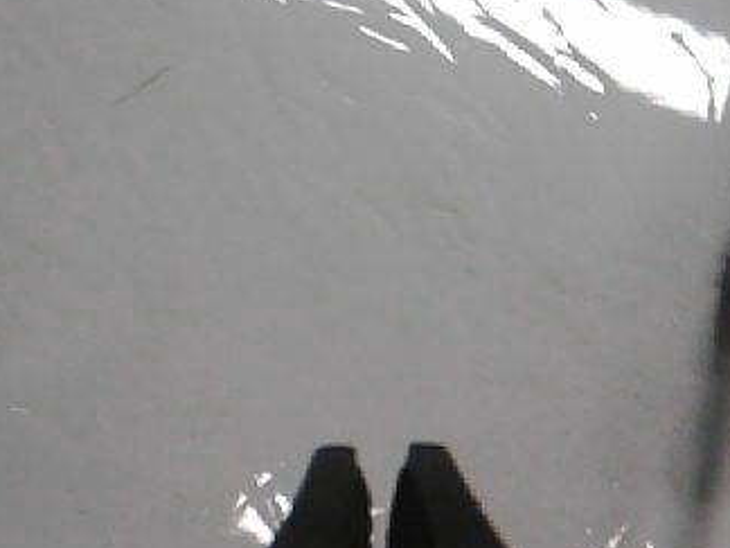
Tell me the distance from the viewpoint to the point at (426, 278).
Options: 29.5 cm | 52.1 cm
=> 29.5 cm
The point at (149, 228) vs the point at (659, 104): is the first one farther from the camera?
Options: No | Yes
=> No
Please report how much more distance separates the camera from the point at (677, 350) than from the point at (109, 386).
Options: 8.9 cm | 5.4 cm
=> 5.4 cm
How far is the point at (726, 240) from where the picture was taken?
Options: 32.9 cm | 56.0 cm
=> 32.9 cm
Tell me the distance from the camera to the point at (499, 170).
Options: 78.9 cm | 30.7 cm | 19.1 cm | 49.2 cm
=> 30.7 cm
